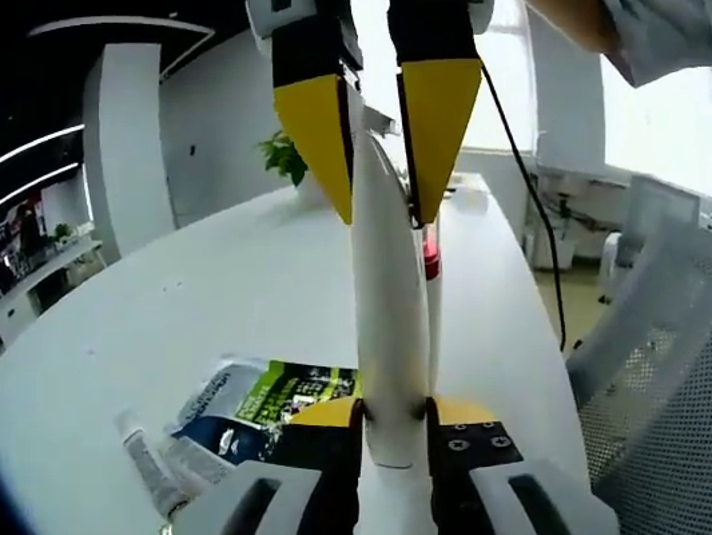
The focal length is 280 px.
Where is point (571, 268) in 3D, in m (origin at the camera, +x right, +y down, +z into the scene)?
(1.782, -0.012, 1.864)

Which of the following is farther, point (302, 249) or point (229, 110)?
point (229, 110)

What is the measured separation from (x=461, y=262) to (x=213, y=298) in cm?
38.7

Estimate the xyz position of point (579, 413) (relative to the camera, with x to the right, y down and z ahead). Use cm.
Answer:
(18.7, 12.5, 16.0)

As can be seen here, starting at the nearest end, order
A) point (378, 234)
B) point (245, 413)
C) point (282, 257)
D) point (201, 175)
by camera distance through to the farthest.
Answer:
point (378, 234) < point (245, 413) < point (282, 257) < point (201, 175)

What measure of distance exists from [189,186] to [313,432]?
3.377m

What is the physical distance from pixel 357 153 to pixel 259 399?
8.32 inches

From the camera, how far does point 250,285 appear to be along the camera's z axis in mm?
420

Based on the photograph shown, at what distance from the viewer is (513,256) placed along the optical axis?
16.32 inches

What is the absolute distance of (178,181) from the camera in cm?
270.4

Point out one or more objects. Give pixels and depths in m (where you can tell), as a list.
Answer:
- sleeve (651, 15)
- red cap (432, 261): 0.129 m
- long white tube (388, 309): 0.088 m
- small clear tube (150, 463)
- white table (239, 284): 0.429 m
- dark sachet (265, 405): 0.201 m

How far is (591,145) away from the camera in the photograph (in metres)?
1.565

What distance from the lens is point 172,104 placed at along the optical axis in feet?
7.891

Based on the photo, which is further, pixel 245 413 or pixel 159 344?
pixel 159 344

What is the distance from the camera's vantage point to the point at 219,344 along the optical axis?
28.9 cm

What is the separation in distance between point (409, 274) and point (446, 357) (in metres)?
0.182

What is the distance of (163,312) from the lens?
36.9cm

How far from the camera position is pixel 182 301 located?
0.397m
